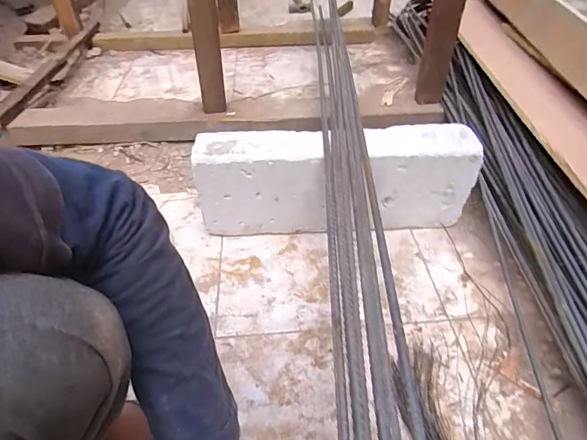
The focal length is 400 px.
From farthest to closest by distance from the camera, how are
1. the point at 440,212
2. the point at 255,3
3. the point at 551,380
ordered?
the point at 255,3
the point at 440,212
the point at 551,380

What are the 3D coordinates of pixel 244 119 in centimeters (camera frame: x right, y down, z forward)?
(-13.8, -28.0, 112.2)

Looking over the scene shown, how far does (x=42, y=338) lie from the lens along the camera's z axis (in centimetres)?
19.4

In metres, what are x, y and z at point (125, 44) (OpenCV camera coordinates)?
(-0.713, -0.744, 1.710)

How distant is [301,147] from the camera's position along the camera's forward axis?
0.737 meters

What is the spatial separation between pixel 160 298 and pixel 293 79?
4.231 ft

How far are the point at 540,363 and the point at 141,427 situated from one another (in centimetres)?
59.1

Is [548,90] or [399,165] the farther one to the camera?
[548,90]

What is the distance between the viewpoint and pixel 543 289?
66.8 cm

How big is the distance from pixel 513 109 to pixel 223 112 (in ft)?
2.459

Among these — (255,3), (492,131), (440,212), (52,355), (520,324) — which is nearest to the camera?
(52,355)

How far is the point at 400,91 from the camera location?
1.327m

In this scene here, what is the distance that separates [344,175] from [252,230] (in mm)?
267

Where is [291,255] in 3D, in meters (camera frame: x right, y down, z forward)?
(-0.005, 0.071, 0.815)

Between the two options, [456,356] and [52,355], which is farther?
[456,356]

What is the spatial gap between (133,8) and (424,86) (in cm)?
187.5

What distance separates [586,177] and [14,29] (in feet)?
8.337

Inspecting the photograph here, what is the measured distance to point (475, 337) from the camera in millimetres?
666

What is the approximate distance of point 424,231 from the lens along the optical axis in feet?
2.806

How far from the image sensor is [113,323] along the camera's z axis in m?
0.242

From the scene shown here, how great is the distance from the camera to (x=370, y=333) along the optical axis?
1.447 ft

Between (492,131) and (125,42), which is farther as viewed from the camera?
(125,42)

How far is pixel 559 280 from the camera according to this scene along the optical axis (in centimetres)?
65.7
